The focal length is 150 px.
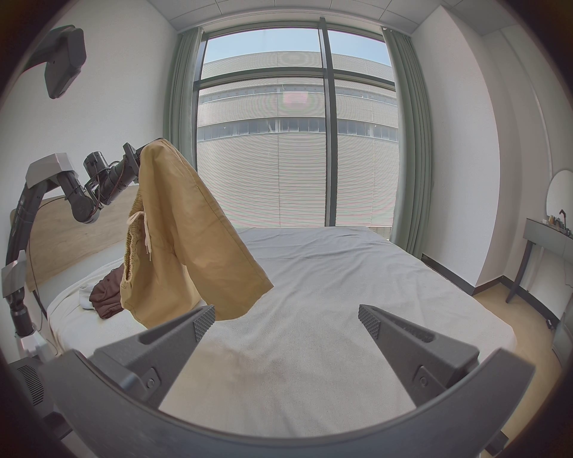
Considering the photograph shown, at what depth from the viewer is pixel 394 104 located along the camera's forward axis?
118.5cm

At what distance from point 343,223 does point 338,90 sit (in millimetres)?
1414

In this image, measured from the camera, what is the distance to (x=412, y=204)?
51.07 inches

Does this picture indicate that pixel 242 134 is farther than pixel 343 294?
Yes

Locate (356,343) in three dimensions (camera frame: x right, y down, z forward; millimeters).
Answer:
(182, 293, 319)

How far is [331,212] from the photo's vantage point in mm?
1476

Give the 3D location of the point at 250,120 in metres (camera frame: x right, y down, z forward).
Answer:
(-0.367, -1.118, 1.368)

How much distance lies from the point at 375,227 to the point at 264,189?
1240 mm

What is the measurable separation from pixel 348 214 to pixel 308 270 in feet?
3.291

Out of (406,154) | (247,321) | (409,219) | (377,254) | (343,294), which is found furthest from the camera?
(409,219)

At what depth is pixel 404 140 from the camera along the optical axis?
1167 mm

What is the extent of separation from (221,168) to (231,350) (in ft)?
5.235

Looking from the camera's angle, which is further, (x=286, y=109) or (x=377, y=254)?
(x=286, y=109)

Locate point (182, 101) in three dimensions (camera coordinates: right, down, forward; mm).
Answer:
(-1044, -1284, 1087)

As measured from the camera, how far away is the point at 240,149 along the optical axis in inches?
56.93

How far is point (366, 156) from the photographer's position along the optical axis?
1348 millimetres

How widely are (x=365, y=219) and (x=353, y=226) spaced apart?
18.3 centimetres

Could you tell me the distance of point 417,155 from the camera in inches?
46.17

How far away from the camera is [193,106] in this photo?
1.256 m

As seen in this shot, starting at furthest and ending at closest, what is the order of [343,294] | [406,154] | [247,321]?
[406,154]
[343,294]
[247,321]

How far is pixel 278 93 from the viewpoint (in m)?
1.295

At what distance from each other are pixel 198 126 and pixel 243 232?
1302mm
